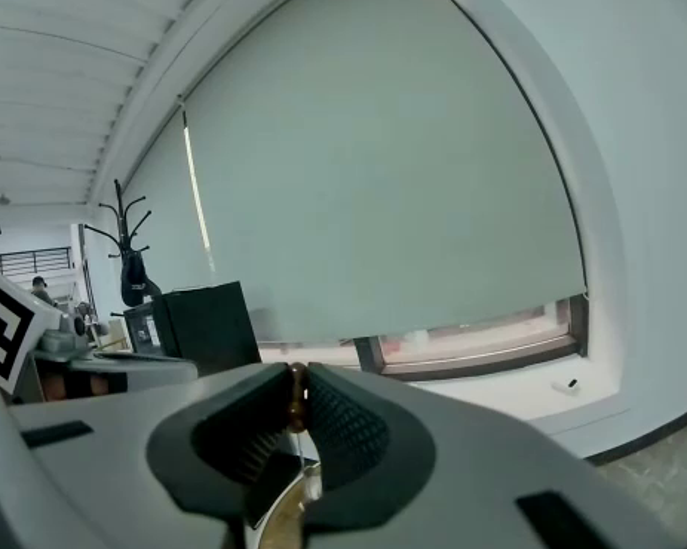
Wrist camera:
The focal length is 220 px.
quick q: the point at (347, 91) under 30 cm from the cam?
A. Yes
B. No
B. No
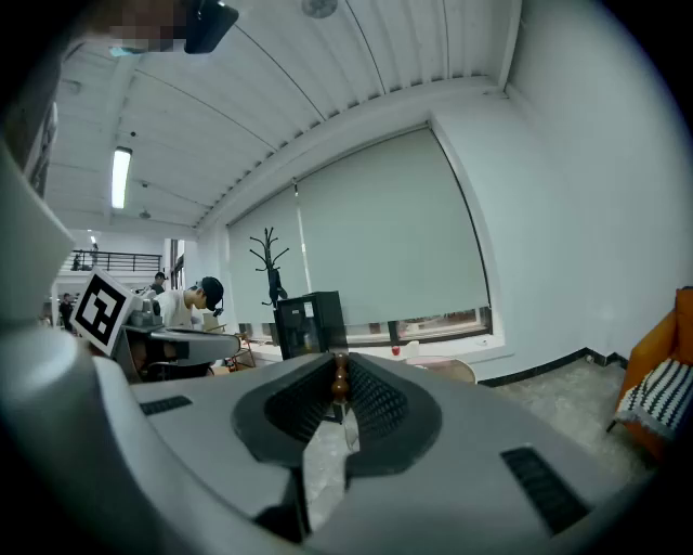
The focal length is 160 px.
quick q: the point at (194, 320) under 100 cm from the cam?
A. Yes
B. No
B. No
